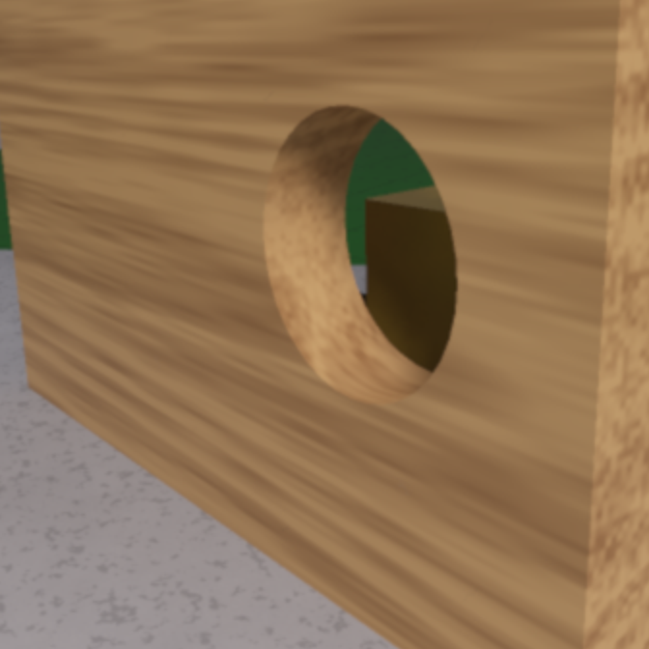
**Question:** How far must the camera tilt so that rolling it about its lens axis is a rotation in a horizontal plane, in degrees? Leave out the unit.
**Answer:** 73

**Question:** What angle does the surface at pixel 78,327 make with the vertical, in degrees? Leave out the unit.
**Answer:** 0

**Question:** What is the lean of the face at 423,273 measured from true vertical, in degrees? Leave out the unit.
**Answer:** 0

